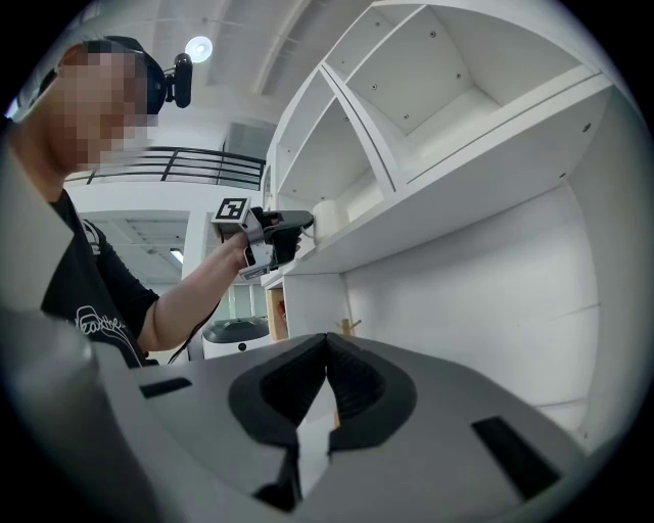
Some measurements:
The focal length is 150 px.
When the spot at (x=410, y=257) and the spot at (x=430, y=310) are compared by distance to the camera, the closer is the spot at (x=430, y=310).
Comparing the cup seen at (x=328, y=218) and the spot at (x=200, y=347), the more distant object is the spot at (x=200, y=347).
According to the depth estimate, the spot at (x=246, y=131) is 247.1 cm from the camera.
